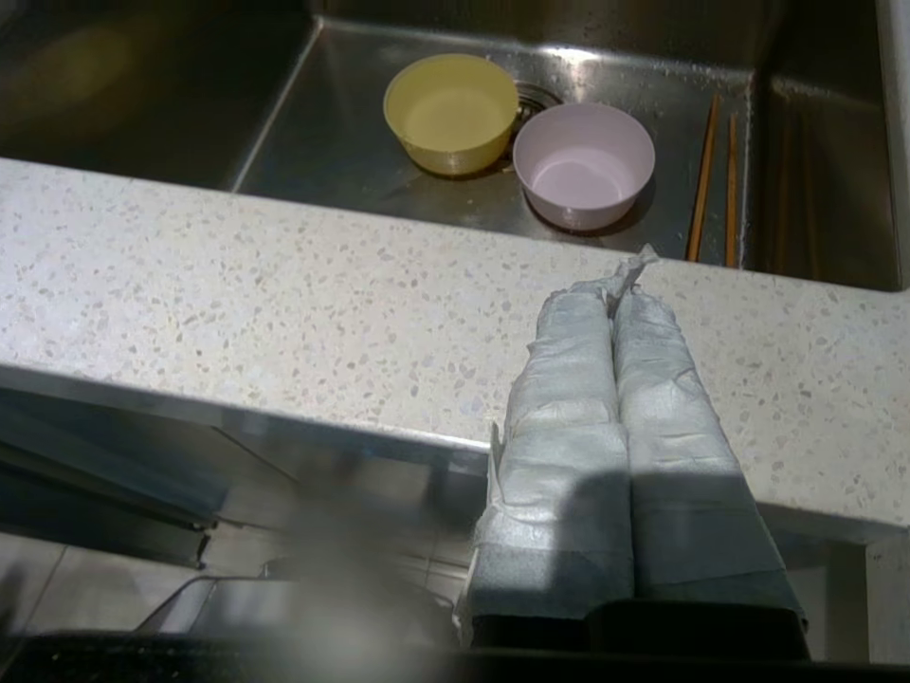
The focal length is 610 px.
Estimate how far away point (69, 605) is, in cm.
99.2
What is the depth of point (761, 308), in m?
0.256
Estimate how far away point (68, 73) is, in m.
0.404
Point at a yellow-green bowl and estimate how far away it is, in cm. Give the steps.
Position in the image: (451, 112)
Opposite edges: (420, 59), (492, 163)
Size in the image = sqrt((492 - 420)^2 + (163 - 59)^2) = 126 px
Real size ≈ 12.2 cm
Depth = focal length * real size / size in the image = 610 * 12.2 / 126 = 59.1 cm
